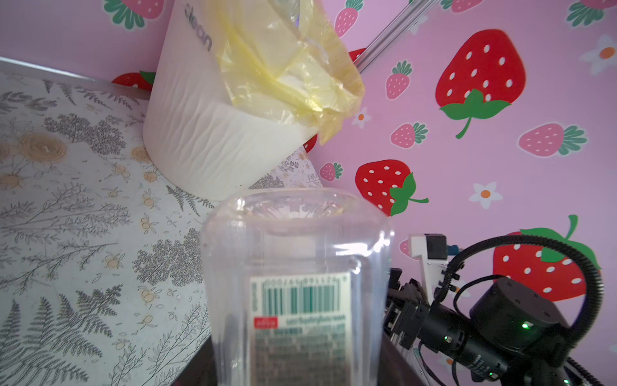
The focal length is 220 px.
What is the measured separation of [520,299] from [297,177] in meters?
0.516

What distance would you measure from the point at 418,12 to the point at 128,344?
2.840 ft

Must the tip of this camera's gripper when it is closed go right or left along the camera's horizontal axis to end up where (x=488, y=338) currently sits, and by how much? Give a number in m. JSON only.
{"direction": "right", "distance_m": 0.228}

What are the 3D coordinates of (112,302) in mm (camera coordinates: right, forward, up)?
(-227, 260, -112)

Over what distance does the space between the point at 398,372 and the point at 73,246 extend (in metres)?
0.357

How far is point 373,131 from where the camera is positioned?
2.248ft

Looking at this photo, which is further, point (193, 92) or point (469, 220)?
point (469, 220)

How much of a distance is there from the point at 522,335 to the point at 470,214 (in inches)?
15.75

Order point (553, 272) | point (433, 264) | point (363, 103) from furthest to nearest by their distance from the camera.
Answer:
point (363, 103)
point (553, 272)
point (433, 264)

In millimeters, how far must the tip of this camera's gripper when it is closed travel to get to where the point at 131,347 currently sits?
278

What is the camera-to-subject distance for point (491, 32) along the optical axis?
499mm

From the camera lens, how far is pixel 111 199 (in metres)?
0.305

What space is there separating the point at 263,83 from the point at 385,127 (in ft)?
1.808

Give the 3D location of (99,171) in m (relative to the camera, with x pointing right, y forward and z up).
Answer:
(-0.286, 0.309, 0.043)

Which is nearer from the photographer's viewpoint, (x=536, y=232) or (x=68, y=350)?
(x=68, y=350)

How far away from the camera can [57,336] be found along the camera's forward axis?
22.0cm

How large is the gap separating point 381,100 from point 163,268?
0.683 metres

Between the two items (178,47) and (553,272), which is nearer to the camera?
(178,47)

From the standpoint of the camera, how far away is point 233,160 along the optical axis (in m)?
0.308

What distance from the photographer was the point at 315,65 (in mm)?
207

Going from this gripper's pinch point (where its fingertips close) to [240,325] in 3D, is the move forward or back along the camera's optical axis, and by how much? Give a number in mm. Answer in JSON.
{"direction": "back", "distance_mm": 35}

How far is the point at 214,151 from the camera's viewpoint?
29.7 centimetres

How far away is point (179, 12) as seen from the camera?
0.752 ft

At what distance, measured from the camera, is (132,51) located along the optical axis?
36.8cm

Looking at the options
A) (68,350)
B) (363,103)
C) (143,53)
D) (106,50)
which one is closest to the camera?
(68,350)

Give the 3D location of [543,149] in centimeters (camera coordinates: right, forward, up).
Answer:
(53.2, 47.1, 11.1)

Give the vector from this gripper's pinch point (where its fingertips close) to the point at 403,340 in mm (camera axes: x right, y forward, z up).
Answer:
(139, 192, -120)
